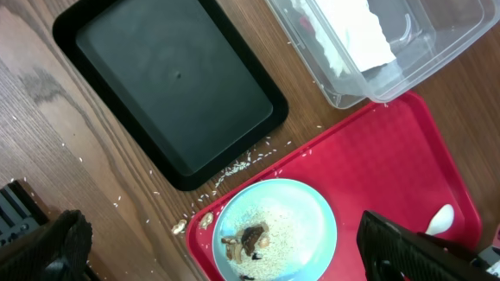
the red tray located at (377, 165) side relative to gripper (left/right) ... Right.
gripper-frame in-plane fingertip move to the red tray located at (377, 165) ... 23.9 centimetres to the right, then 17.4 centimetres down.
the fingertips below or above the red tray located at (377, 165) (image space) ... Below.
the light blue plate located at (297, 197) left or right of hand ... Right.
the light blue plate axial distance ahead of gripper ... 26.0 centimetres.
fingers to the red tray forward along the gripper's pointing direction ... 29.2 centimetres.
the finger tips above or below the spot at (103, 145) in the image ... Below.
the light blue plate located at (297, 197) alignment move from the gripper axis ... 11.0 centimetres to the right, then 21.0 centimetres down.
